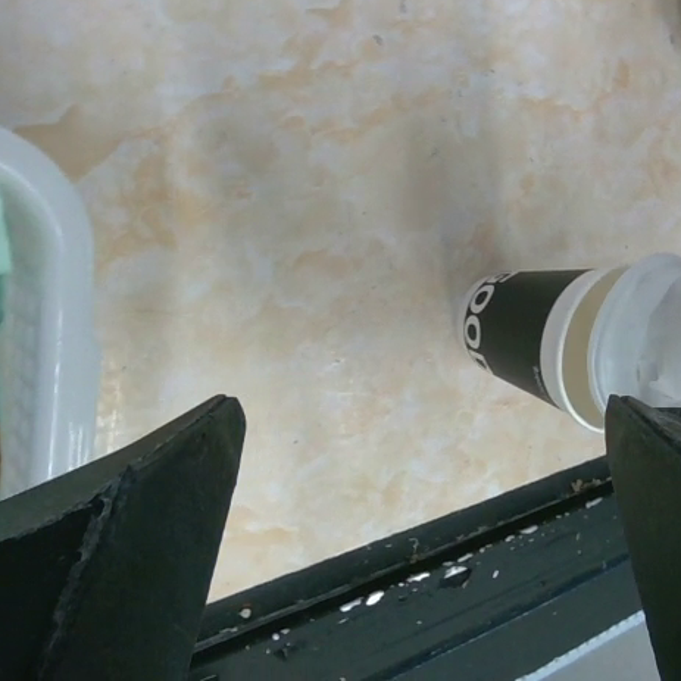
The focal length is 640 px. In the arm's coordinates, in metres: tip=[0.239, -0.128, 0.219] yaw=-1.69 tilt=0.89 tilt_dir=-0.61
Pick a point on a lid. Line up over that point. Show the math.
Lid: at (664, 336)
Spot straight below the gripper: (219, 326)
Error right in the image ≈ 0.176 m
Error up in the image ≈ -0.002 m
Image right, in the arm's axes = (cos(yaw), sin(yaw)) = (cos(-1.69), sin(-1.69)) = (-0.119, -0.993)
Image up, in the arm's axes = (-sin(yaw), cos(yaw)) = (0.993, -0.119)
Move = error right × image right + error up × image up = 0.176 × (-0.119, -0.993) + (-0.002) × (0.993, -0.119) = (-0.023, -0.175) m
Goal = tip + move = (0.239, -0.128) + (-0.023, -0.175) = (0.216, -0.303) m
Distance to move = √((-0.023)² + (-0.175)²) = 0.177 m
Lined up to begin with (within 0.02 m)? 0.177 ≥ 0.02, so no
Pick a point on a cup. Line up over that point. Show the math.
Cup: at (517, 336)
Spot straight below the gripper: (219, 326)
Error right in the image ≈ 0.138 m
Error up in the image ≈ -0.007 m
Image right, in the arm's axes = (cos(yaw), sin(yaw)) = (cos(-1.69), sin(-1.69)) = (-0.119, -0.993)
Image up, in the arm's axes = (-sin(yaw), cos(yaw)) = (0.993, -0.119)
Move = error right × image right + error up × image up = 0.138 × (-0.119, -0.993) + (-0.007) × (0.993, -0.119) = (-0.023, -0.136) m
Goal = tip + move = (0.239, -0.128) + (-0.023, -0.136) = (0.216, -0.264) m
Distance to move = √((-0.023)² + (-0.136)²) = 0.138 m
Lined up to begin with (within 0.02 m)? 0.138 ≥ 0.02, so no
